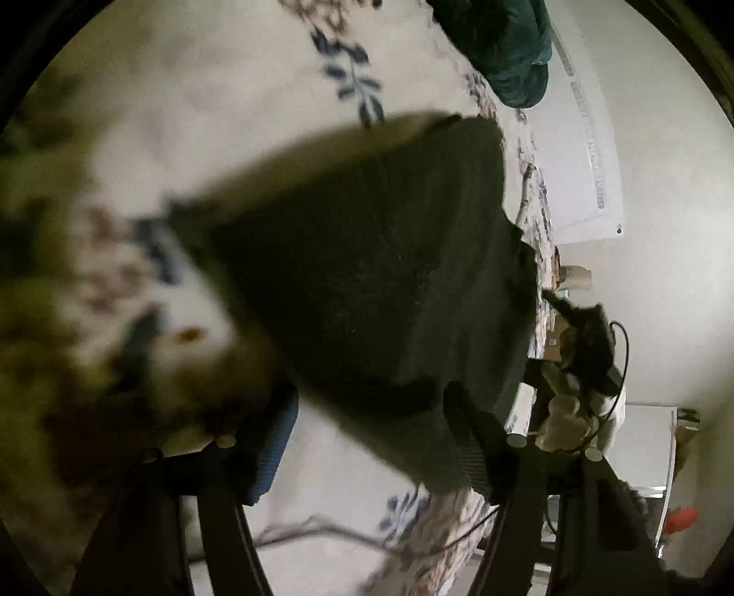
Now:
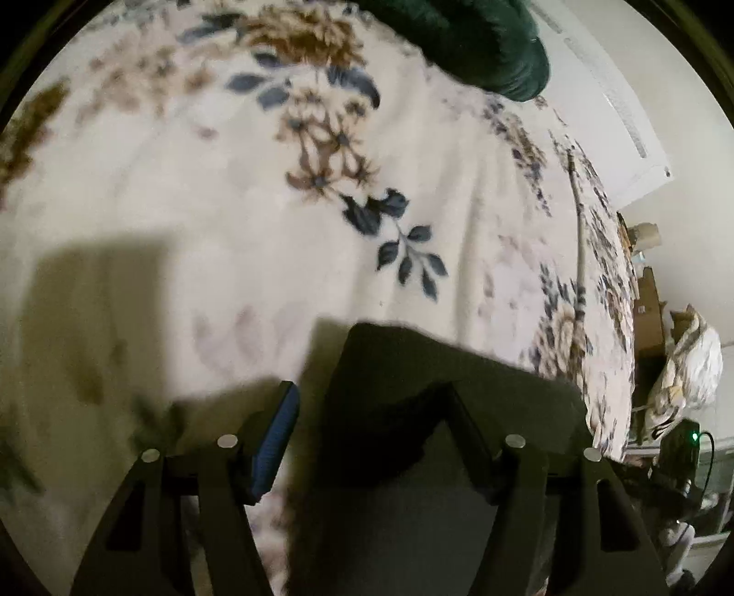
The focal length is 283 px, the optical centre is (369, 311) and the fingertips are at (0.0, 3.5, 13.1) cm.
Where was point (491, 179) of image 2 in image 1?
[451, 110]
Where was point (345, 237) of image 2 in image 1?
[302, 45]
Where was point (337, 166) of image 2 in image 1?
[322, 12]
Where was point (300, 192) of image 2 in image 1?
[283, 8]
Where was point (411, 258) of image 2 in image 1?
[356, 90]
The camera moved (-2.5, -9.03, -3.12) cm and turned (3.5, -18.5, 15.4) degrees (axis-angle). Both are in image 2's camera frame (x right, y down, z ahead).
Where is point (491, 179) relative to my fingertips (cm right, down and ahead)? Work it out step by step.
Same point in image 1: (451, 110)
Lens distortion: too large to triangulate
Depth by eye: about 24.9 cm
Right of the camera: about 12.5 cm
Down from the camera: about -13.6 cm
Offset = (right, down, depth) - fingertips = (12.5, -13.6, 24.9) - (0.0, 3.5, 13.1) = (12.5, -17.1, 11.8) cm
Between the fingers? no
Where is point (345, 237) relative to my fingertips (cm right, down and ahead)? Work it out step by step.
Same point in image 1: (302, 45)
Lens distortion: too large to triangulate
Depth by eye: about 15.2 cm
Right of the camera = (x - centre x) * depth / focal length = (345 - 369) * 15.2 / 283 = -1.3 cm
Down from the camera = (y - centre y) * depth / focal length = (237 - 311) * 15.2 / 283 = -4.0 cm
Offset = (right, down, depth) - fingertips = (-1.3, -4.0, 15.2) - (0.0, 3.5, 13.1) = (-1.3, -7.5, 2.1) cm
Between the fingers? no
